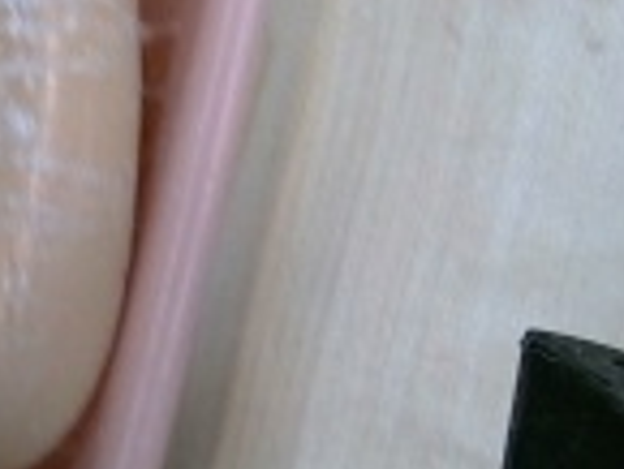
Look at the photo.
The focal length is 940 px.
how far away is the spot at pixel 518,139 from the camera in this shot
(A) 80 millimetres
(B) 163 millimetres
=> B
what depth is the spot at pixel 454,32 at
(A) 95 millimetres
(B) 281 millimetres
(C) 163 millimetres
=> C
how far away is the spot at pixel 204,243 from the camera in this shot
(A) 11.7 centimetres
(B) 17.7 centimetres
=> A
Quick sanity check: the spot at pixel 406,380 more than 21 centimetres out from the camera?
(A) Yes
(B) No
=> B
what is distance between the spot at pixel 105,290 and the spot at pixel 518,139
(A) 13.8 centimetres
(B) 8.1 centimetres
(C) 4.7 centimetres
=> B
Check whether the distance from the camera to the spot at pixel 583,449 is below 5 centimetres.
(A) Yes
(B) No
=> B
